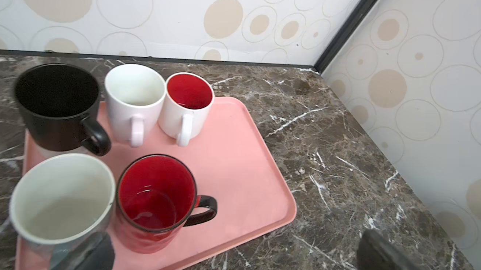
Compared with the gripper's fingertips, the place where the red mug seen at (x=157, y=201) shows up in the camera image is higher.
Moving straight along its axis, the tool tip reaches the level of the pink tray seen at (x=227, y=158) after 300 millimeters.
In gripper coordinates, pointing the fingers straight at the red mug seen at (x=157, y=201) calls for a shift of 106 millimeters left and 177 millimeters down.
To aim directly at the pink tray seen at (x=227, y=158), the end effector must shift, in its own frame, down.
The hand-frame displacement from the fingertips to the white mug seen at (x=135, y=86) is 150 millimeters left, 57 millimeters down and 285 millimeters forward.
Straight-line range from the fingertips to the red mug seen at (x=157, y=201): 278 millimeters.
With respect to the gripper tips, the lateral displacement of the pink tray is 10 millimeters left.
